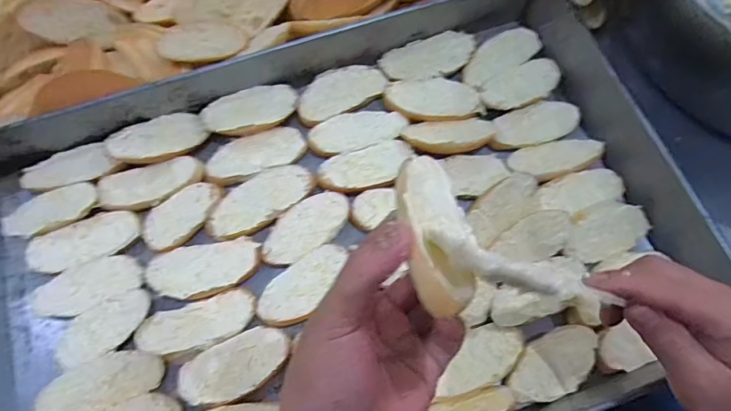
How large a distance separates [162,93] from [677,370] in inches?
17.23

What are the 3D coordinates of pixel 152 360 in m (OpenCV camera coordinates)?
(-0.169, 0.123, 0.354)

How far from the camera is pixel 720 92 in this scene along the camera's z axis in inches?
15.25

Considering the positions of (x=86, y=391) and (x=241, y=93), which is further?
(x=241, y=93)

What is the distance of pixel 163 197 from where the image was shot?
406 millimetres

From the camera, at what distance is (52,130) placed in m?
0.399

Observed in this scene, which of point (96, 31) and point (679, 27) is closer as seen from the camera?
point (679, 27)

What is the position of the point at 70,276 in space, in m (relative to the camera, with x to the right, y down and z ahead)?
(-0.252, 0.061, 0.380)

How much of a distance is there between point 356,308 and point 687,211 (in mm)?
309

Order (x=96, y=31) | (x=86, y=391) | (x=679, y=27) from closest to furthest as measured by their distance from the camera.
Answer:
(x=86, y=391), (x=679, y=27), (x=96, y=31)

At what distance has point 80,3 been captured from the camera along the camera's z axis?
43.8 centimetres

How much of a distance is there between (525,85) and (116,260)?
1.344ft

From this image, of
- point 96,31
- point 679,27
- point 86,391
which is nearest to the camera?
point 86,391

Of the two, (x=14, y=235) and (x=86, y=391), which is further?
(x=14, y=235)

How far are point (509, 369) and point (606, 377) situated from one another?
8.2cm

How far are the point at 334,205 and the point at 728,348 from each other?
0.285 meters

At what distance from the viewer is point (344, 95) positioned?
1.444ft

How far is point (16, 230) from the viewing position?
395 millimetres

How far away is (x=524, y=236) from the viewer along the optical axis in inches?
15.06

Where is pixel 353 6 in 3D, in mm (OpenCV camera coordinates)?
(-12, -197, 439)

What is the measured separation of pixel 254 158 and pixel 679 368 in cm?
35.2

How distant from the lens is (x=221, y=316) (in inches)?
14.63

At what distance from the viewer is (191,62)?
0.421 metres
